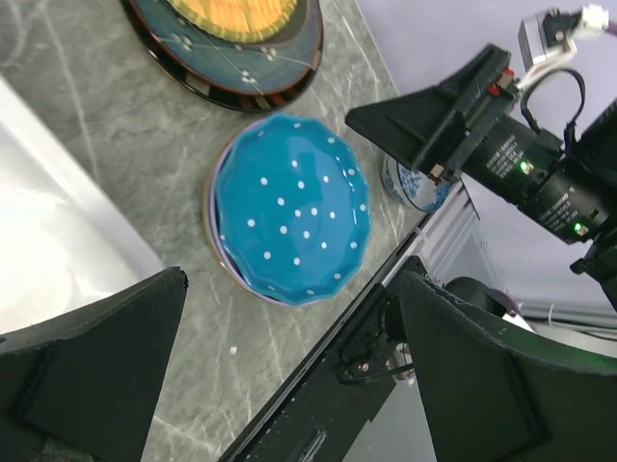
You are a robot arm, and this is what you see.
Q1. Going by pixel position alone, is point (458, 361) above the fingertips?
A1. no

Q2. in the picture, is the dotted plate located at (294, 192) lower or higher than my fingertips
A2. higher

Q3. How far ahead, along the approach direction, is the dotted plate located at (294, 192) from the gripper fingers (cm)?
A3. around 20.8 centimetres

